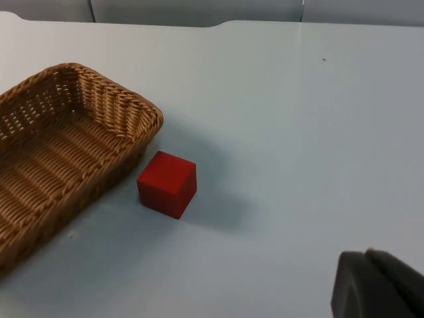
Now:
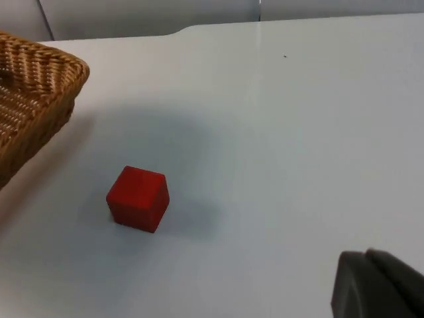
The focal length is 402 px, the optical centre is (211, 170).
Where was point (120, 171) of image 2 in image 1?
[153, 155]
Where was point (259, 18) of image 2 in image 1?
[300, 19]
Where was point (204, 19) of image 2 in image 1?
[246, 15]
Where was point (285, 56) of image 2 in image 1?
[324, 60]
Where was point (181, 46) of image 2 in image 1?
[220, 39]
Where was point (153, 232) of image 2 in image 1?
[178, 218]
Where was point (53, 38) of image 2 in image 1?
[94, 20]
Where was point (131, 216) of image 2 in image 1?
[158, 200]
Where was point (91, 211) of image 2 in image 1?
[119, 191]
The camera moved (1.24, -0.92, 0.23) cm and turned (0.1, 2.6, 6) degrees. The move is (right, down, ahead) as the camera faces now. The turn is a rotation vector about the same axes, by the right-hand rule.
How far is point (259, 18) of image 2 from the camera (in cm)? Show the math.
Same point in image 1: (300, 19)
Lens distortion: small
With the camera's turn undone = (300, 19) rotated by (-0.1, -2.6, -6) degrees = (265, 14)
Parallax in x = 265 − 259 = 6 px, too small to triangulate
Estimated depth ≈ 77.1 cm
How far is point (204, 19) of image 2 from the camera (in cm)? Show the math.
Same point in image 1: (246, 15)
Lens distortion: small
With the camera's turn undone = (246, 15) rotated by (-0.1, -2.6, -6) degrees = (211, 14)
Parallax in x = 211 − 204 = 7 px, too small to triangulate
Estimated depth ≈ 77.2 cm
